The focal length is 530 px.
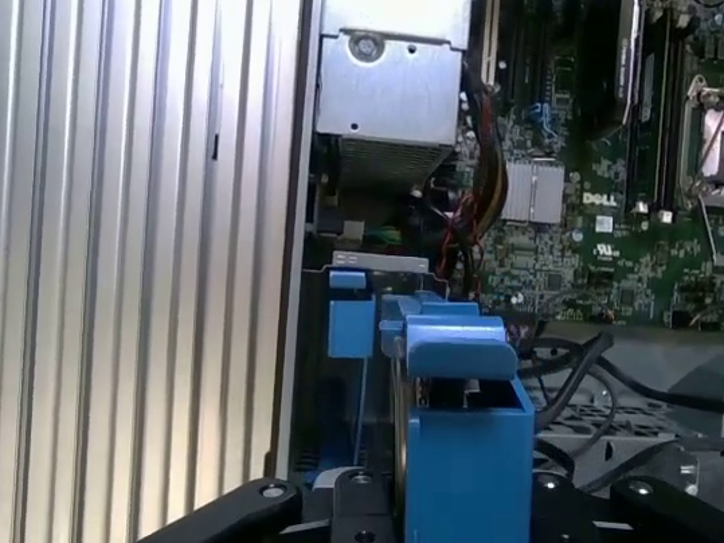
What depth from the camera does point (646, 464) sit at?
28.2 centimetres

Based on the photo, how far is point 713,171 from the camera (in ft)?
1.274

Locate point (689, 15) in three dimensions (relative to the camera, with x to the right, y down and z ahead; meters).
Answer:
(0.241, -0.188, 0.380)

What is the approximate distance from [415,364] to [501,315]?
29.8cm

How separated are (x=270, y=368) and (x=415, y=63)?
0.243m

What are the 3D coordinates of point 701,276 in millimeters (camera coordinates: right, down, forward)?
(259, 3, 391)

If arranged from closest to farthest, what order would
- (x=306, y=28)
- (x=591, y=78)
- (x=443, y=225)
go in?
(x=306, y=28), (x=443, y=225), (x=591, y=78)

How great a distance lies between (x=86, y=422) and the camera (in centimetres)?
38.0

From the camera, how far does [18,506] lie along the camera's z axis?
376 millimetres

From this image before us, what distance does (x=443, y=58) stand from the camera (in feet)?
0.771

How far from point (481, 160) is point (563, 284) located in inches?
4.94

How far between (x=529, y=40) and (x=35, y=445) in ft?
1.490

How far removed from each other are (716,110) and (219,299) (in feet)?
1.302

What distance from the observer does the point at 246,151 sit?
39.5 centimetres

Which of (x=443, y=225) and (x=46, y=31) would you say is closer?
(x=443, y=225)

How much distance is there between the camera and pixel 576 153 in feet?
1.258

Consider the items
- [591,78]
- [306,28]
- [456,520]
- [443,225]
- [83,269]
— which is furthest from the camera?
[83,269]

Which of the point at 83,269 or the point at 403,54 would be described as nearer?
the point at 403,54

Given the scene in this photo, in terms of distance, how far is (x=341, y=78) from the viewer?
23.2cm

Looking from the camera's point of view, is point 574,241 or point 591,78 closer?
point 591,78

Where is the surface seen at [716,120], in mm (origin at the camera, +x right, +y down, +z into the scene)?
(268, -115, 389)

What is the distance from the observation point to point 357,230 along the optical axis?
295 millimetres

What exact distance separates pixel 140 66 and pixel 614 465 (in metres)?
0.411
